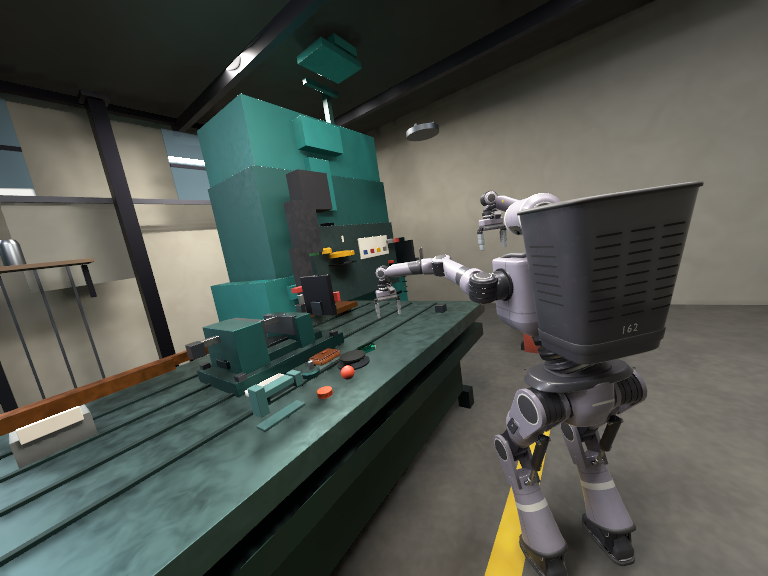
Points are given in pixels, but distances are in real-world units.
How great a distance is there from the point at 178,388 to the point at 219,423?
528 mm

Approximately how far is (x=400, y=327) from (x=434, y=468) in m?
0.833

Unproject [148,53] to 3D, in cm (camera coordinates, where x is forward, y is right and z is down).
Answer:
(282.0, -233.9, -232.9)

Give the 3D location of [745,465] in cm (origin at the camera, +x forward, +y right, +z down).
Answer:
(138.4, 176.2, 86.5)

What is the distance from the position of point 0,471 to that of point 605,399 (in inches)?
75.29

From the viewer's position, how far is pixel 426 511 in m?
1.398

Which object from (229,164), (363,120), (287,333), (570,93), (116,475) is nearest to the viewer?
(116,475)

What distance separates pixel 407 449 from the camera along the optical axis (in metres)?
1.510

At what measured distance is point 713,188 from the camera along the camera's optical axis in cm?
321.1

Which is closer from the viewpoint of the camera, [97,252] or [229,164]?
[229,164]

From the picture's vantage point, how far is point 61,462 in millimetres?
895

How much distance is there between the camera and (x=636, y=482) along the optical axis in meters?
1.382

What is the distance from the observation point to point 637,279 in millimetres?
718

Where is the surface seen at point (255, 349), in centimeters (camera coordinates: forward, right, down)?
(124.7, -56.4, 27.0)

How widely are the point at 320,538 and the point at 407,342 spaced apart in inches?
33.18

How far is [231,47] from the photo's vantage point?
9.537 feet

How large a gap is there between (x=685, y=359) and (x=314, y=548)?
308.0cm

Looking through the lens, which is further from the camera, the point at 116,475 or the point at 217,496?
the point at 116,475

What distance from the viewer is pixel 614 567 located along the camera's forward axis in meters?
1.070

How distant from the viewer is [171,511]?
64.7 cm

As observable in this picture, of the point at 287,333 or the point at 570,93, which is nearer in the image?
the point at 287,333

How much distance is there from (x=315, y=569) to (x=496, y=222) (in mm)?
1505

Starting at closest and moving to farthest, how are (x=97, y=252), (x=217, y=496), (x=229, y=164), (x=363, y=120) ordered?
(x=217, y=496), (x=229, y=164), (x=97, y=252), (x=363, y=120)
